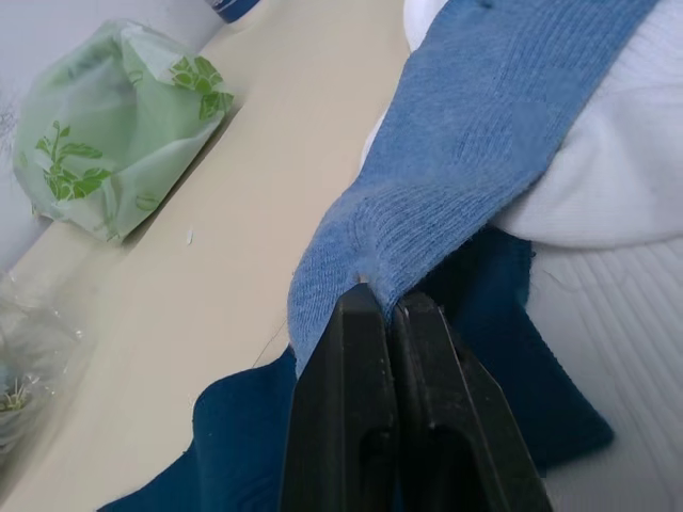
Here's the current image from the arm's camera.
Prompt: Tell me the distance from the viewpoint to pixel (x=268, y=346). [millimeters] A rough figure will do. Reply in plain English.
Response: It's 159 mm away.

Prompt: Depth to pixel (x=120, y=62), please. [millimeters] A rough figure will do. Reply in plain English.
Response: 299 mm from the camera.

Prompt: Which would the camera see as farther away: pixel (x=587, y=476) or pixel (x=628, y=101)? Reply in plain English.
Response: Pixel (x=628, y=101), it's more distant.

Prompt: How much depth separates pixel (x=644, y=172) from pixel (x=194, y=180) (millimeters)? A rough figure will do. Reply in plain English.
Response: About 192 mm.

Prompt: I'd like the distance from the camera to the light blue sock near (x=481, y=148). [millimeters] A rough figure will do. Reply in plain English.
Response: The camera is 131 mm from the light blue sock near (x=481, y=148).

Prompt: Does pixel (x=562, y=176) fall at a range of less than 60 mm from the camera? Return a boolean.
Response: False

